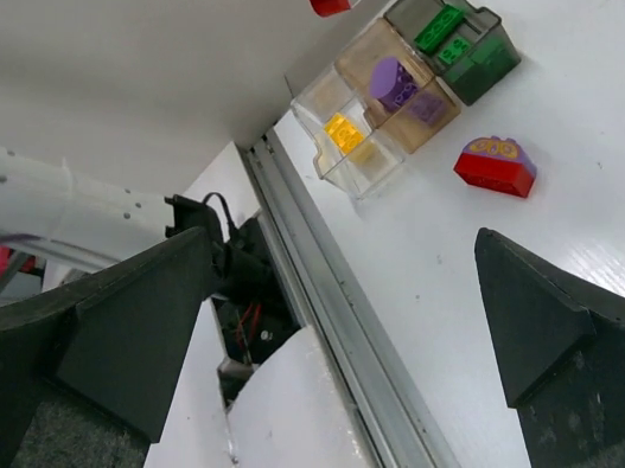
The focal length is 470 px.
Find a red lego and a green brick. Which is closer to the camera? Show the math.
Red lego: at (492, 162), depth ≈ 40.9 cm
Green brick: at (450, 17), depth ≈ 56.6 cm
Compare the depths: 40.9 < 56.6
Closer: red lego
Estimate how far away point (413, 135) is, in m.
0.502
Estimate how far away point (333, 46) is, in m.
0.654
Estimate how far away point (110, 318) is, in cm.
9.2
